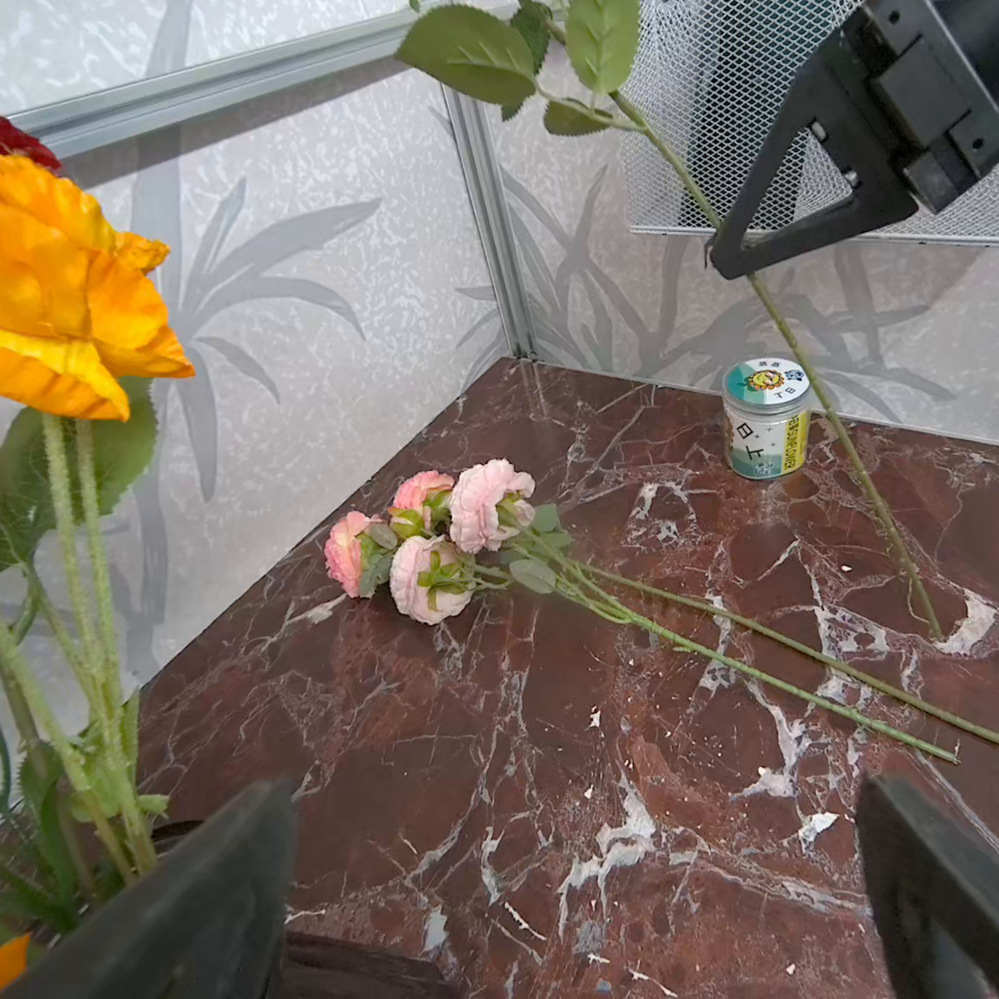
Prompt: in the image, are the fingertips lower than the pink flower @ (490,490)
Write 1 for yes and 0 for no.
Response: 1

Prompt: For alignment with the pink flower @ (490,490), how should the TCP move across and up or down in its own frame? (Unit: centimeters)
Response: Left by 7.1 centimeters / down by 13.3 centimeters

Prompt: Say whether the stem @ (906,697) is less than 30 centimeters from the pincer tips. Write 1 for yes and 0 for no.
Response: 0

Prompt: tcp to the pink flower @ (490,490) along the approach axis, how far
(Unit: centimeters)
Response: Approximately 36.0 centimeters

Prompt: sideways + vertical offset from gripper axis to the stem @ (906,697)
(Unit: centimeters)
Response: Right by 23.3 centimeters / down by 22.1 centimeters

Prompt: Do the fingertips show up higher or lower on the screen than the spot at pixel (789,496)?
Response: Lower

